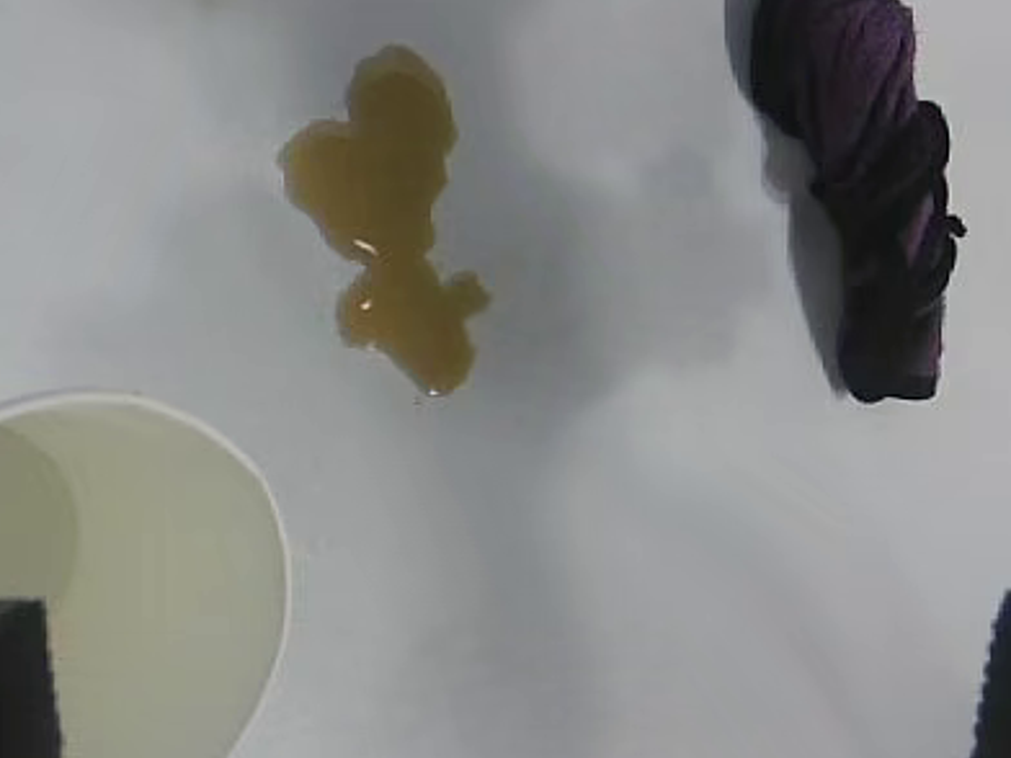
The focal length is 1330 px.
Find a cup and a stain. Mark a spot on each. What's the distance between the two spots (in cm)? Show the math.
Cup: pixel (107, 506), depth ≈ 24.6 cm
Stain: pixel (370, 176), depth ≈ 28.9 cm
Gap across the image ≈ 8.0 cm
Depth gap = 28.9 - 24.6 = 4.3 cm
Straight-line distance = sqrt(gap across the image^2 + depth gap^2) = sqrt(8.0^2 + 4.3^2) = 9.1 cm
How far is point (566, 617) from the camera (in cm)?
33.1
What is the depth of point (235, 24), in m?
0.268
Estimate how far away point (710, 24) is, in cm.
34.7
